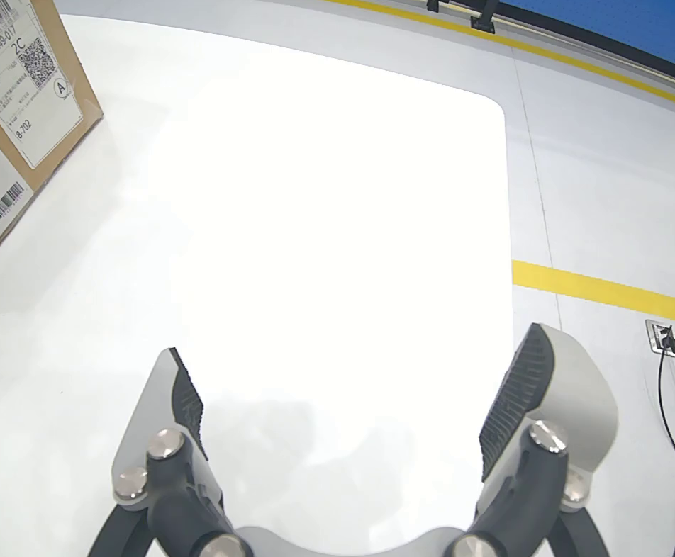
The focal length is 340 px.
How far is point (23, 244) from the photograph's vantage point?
27.1cm

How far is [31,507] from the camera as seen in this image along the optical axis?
0.18m

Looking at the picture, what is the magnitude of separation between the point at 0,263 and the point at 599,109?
2.23 meters

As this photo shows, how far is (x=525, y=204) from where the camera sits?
48.00 inches

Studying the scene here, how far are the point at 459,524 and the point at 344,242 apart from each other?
0.22 metres

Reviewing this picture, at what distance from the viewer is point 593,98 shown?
1.68 m

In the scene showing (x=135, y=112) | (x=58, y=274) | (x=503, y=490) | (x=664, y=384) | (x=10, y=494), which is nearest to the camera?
(x=503, y=490)

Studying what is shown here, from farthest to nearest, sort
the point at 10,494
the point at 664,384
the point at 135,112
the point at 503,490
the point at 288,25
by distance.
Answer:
the point at 288,25 > the point at 664,384 > the point at 135,112 > the point at 10,494 > the point at 503,490

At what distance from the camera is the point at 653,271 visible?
44.08 inches

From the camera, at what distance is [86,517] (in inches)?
7.23

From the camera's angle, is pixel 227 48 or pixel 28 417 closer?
pixel 28 417

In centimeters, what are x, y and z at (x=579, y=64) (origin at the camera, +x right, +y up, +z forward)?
(133.2, 119.5, 183.6)

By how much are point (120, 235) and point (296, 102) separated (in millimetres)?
224

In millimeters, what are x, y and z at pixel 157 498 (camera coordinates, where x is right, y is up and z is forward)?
(-37, -45, 66)

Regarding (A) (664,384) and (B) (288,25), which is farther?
(B) (288,25)

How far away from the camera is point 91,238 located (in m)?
0.28

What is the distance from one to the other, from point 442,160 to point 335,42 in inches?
63.16

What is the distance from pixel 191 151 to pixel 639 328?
1.24 metres

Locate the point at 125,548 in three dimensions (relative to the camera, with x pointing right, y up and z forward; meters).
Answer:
(-0.046, -0.058, 0.069)

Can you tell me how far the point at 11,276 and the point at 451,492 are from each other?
0.34 metres

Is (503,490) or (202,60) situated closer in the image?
(503,490)

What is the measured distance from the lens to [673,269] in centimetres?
113.8

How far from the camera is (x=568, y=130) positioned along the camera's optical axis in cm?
150.8
